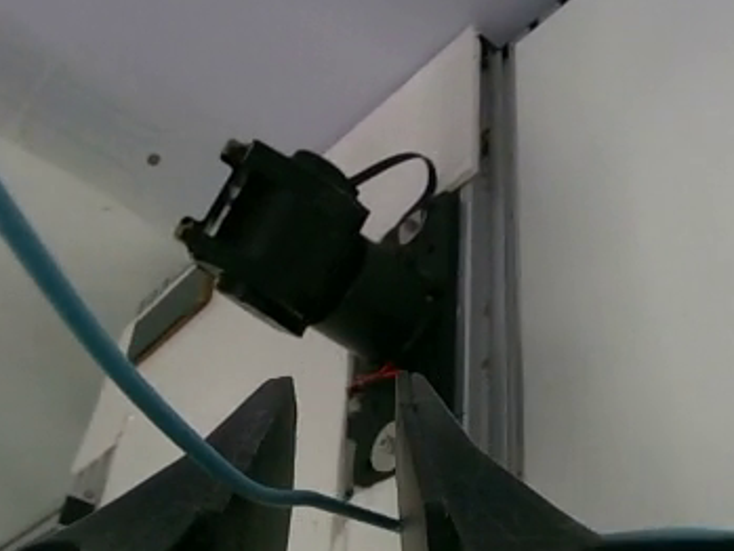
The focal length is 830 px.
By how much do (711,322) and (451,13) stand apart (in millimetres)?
416

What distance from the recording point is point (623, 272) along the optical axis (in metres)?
0.386

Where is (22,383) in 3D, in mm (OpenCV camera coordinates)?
(-486, 153, 1169)

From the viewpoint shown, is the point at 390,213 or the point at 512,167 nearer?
the point at 512,167

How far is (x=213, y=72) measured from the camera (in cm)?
74.0

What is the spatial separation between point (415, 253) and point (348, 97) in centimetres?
25.9

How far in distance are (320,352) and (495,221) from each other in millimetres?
169

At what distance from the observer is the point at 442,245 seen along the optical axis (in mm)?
511

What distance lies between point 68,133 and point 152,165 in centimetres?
4.3

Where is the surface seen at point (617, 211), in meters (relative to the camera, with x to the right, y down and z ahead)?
(0.125, -0.032, 0.412)

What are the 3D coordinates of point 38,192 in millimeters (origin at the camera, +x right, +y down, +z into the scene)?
(-364, -92, 924)

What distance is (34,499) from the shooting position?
135.8 cm

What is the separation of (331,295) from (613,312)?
0.147m

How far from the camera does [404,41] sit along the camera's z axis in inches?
27.25

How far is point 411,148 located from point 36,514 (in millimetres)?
1072

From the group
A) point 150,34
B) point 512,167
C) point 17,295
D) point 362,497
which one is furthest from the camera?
point 17,295

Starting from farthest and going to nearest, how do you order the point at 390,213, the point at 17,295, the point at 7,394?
the point at 7,394 → the point at 17,295 → the point at 390,213

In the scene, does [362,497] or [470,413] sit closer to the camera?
[470,413]

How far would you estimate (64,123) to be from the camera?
0.405 m

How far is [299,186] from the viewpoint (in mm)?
422

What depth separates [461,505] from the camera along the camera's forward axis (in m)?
0.086

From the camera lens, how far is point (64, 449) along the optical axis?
1.269 meters

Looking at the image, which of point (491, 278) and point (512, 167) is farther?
point (512, 167)
